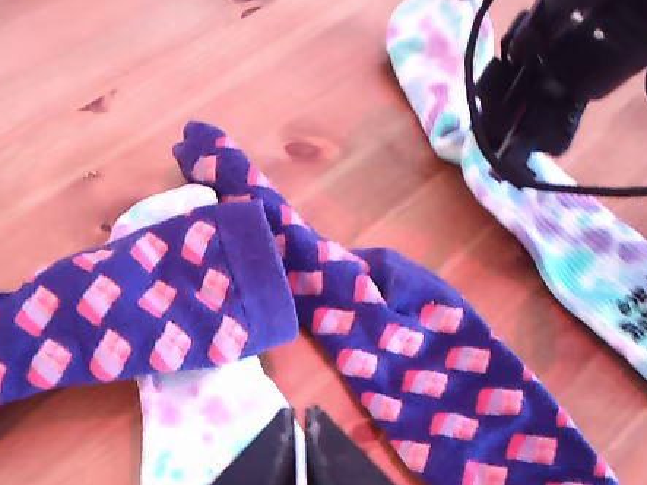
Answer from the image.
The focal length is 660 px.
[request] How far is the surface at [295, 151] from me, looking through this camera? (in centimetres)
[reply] 42.9
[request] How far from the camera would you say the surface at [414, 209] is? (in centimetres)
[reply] 41.5
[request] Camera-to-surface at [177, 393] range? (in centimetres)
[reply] 29.9
